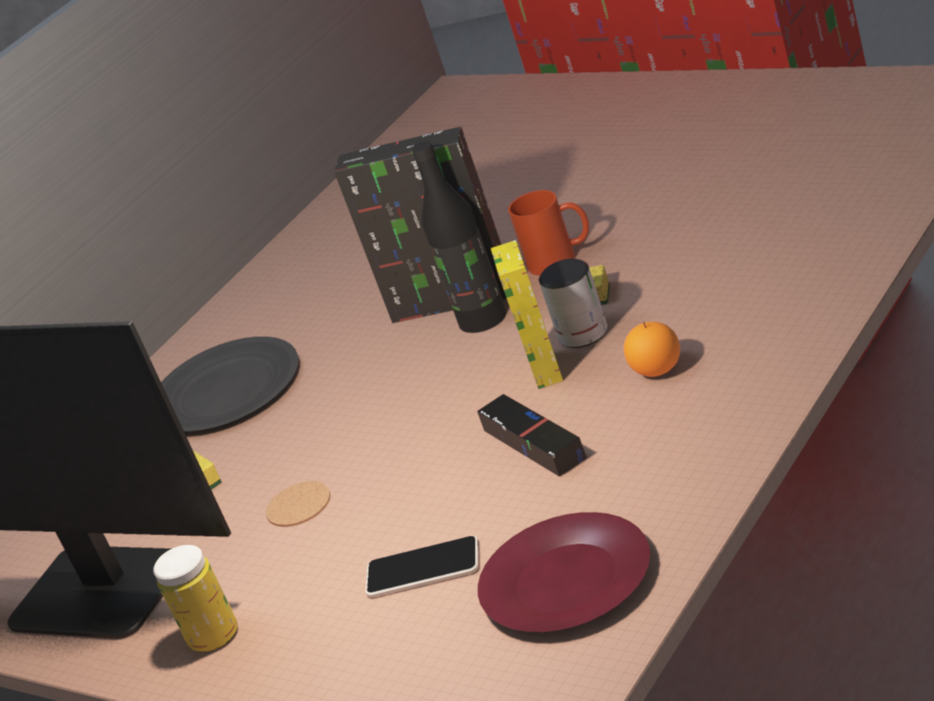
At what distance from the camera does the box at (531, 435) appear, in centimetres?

around 253 centimetres

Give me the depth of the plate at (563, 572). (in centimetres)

around 232 centimetres

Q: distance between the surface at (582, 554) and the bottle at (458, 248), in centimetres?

around 62 centimetres

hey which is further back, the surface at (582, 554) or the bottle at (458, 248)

the bottle at (458, 248)

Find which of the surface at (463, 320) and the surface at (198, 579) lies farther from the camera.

the surface at (463, 320)

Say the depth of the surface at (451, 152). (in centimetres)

around 279 centimetres

